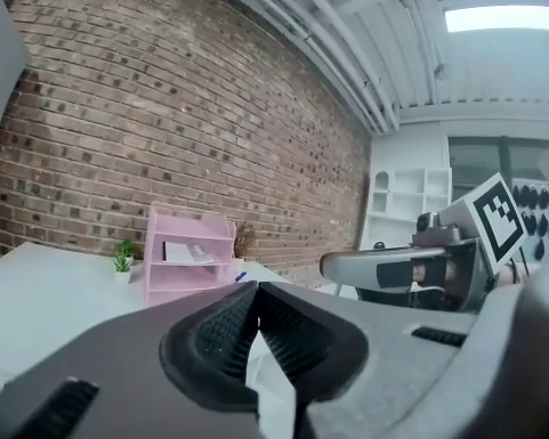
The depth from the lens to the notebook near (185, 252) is 49.4 cm.
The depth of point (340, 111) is 163.9 cm.
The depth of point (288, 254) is 136.1 cm.
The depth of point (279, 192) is 117.1 cm.
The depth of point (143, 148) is 56.5 cm.
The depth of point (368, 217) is 220.3 cm.
